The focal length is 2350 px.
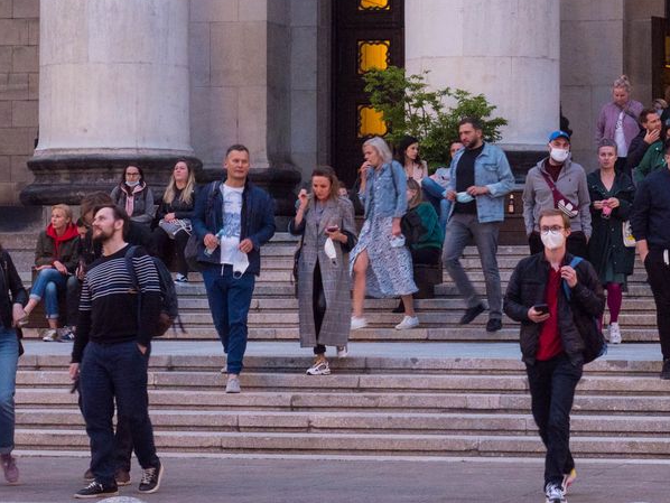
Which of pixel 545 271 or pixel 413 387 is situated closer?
pixel 545 271

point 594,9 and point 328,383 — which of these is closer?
point 328,383

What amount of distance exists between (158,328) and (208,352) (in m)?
6.47

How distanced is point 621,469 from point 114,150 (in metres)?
12.1

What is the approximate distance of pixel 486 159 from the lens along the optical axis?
22.4 meters

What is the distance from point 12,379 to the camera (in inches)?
680

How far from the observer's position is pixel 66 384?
21442 millimetres

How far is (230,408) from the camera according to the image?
66.0 ft

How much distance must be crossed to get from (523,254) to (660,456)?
7.22 m

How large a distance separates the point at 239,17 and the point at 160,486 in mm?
16831

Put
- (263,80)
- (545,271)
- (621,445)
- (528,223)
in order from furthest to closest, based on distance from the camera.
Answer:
(263,80)
(528,223)
(621,445)
(545,271)

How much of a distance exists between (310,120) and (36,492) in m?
17.3

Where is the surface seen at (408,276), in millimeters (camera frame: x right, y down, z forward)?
(706, 238, 22676)

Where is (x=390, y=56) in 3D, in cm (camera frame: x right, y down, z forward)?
(80, -283, 3414)

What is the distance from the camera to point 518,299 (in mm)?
15144

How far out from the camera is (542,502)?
50.8ft

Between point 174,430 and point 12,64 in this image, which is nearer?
point 174,430

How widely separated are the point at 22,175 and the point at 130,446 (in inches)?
744

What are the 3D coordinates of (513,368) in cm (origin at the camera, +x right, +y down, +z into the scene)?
(154, 100, 2025)

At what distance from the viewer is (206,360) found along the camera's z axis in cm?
2151

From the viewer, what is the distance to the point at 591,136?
32474 millimetres

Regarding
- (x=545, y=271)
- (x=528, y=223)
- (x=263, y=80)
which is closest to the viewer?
(x=545, y=271)

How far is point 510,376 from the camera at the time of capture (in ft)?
66.8
